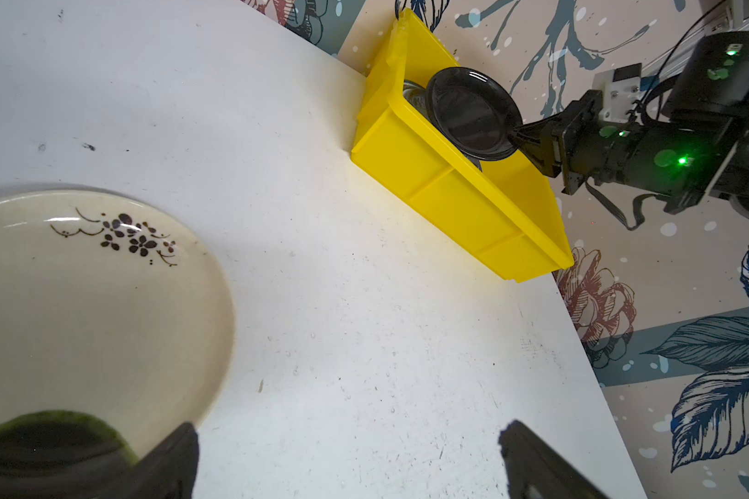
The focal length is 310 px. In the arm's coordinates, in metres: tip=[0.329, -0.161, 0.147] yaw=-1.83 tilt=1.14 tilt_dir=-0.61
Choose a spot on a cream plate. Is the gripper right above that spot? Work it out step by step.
Cream plate: at (70, 299)
Where the gripper would land: (211, 454)
Offset right in the image ≈ -0.092 m
Offset up in the image ≈ 0.070 m
Image right, in the arm's axes = (cos(yaw), sin(yaw)) = (cos(-1.83), sin(-1.83)) = (-0.256, -0.967)
Image up, in the arm's axes = (-sin(yaw), cos(yaw)) = (0.967, -0.256)
Move = offset right · image right + offset up · image up = -0.092 · (-0.256, -0.967) + 0.070 · (0.967, -0.256) = (0.091, 0.071) m
Goal = tip + move = (0.329, -0.161) + (0.091, 0.071) = (0.420, -0.090) m
Distance to move = √(0.091² + 0.071²) = 0.115 m
Lined up (within 0.02 m)? 0.115 ≥ 0.02, so no
